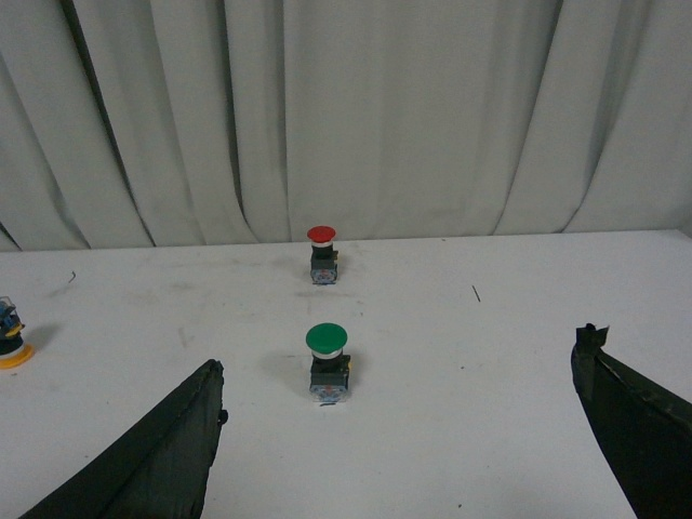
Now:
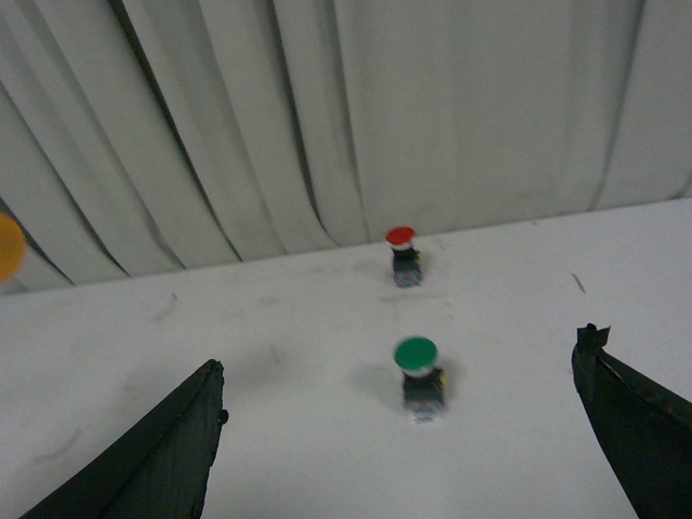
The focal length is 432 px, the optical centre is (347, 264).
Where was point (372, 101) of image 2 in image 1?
[308, 103]
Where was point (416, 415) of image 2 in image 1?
[321, 399]
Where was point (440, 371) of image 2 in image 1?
[348, 358]
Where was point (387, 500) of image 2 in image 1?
[286, 476]
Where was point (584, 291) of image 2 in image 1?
[480, 301]
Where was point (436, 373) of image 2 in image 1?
[344, 359]
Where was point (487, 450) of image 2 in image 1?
[384, 432]
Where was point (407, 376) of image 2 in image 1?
[316, 360]
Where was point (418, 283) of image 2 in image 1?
[334, 282]
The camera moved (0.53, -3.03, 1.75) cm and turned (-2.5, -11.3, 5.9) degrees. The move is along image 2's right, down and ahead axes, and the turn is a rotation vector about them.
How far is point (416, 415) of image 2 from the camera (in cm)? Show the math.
In image 1: (321, 399)
Lens distortion: small
Corrected for the turn = (321, 399) rotated by (2.5, 11.3, -5.9) degrees = (419, 377)
Parallax in y = 377 - 415 = -38 px
Pixels from centre = 377 - 264 = 113 px
Depth = (focal length × move down - pixels from centre × move ahead) / parallax = (432 × (-3.03) - 113 × 1.75) / (-38) = (-1308.96 - 197.75) / (-38) = -1506.71 / (-38) = 39.7 cm
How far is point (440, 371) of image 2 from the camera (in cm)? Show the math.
In image 1: (348, 358)
Lens distortion: small
Corrected for the turn = (348, 358) rotated by (2.5, 11.3, -5.9) degrees = (443, 335)
Parallax in y = 335 - 371 = -36 px
Pixels from centre = 335 - 264 = 71 px
Depth = (focal length × move down - pixels from centre × move ahead) / parallax = (432 × (-3.03) - 71 × 1.75) / (-36) = (-1308.96 - 124.25) / (-36) = -1433.21 / (-36) = 39.8 cm
